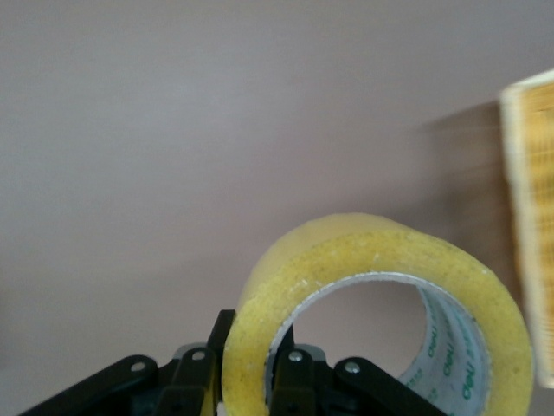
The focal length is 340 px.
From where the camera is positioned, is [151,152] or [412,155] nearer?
[412,155]

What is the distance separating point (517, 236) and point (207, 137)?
1.064 ft

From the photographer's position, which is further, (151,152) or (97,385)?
(151,152)

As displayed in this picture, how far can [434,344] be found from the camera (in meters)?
0.156

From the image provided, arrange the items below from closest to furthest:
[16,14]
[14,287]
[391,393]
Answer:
[391,393] < [16,14] < [14,287]

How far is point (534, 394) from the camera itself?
13.92 inches

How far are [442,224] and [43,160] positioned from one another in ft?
1.399

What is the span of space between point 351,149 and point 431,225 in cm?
11.2

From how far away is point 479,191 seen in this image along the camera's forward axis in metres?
0.325

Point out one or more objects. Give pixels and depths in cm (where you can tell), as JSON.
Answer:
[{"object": "yellow basket", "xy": [528, 217], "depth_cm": 27.2}, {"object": "tape", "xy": [382, 285]}]

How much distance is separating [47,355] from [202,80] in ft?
1.239

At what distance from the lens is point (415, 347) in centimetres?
36.4

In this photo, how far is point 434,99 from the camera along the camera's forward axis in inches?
12.46

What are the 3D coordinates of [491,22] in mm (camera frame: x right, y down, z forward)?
(193, -170, 302)

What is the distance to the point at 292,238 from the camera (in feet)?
0.450

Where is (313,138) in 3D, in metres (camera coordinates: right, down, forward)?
(0.034, -0.071, 0.333)

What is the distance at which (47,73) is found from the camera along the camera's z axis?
342mm

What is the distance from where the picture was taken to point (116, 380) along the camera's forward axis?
0.338 feet
